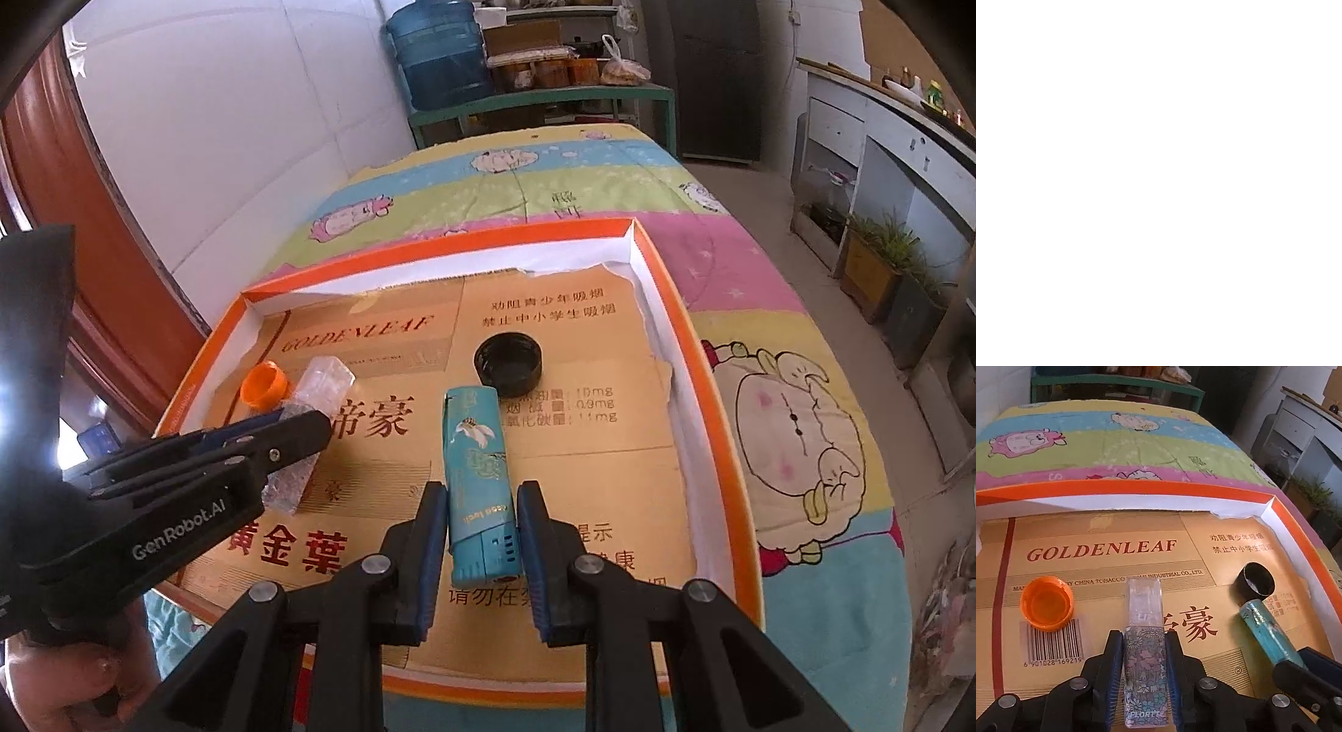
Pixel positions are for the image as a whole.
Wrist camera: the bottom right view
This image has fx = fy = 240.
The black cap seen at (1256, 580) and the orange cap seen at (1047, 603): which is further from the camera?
The black cap.
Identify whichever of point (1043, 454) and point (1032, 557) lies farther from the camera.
Point (1043, 454).
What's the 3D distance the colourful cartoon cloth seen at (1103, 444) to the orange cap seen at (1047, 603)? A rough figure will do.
25 cm.
